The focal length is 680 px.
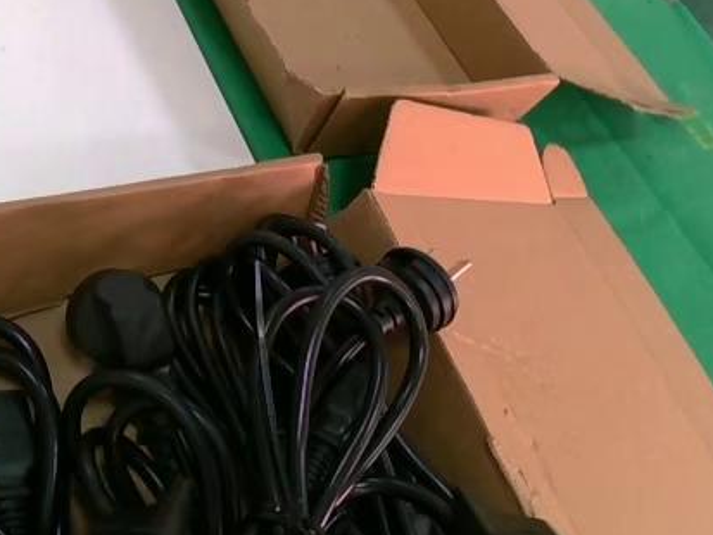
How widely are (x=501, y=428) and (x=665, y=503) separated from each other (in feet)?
0.357

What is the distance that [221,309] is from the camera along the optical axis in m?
0.277

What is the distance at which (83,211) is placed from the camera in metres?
0.233

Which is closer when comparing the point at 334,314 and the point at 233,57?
the point at 334,314

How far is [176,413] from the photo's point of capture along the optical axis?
0.758 ft

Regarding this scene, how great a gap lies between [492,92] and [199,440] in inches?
10.45

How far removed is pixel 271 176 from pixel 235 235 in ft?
0.109

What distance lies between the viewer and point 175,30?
1.229ft

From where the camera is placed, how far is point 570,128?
516 millimetres

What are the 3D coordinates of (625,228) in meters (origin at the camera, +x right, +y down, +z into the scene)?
(0.183, -0.027, 0.484)

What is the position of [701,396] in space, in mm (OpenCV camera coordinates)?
(199, 74, 416)

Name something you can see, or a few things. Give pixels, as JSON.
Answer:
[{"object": "cords", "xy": [282, 344]}]

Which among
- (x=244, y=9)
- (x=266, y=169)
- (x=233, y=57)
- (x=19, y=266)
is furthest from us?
(x=233, y=57)

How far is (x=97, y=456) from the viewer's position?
235 mm

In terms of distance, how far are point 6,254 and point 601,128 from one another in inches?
17.82

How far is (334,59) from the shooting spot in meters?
0.422

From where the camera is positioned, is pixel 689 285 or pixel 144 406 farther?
pixel 689 285

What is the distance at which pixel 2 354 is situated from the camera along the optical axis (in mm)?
228
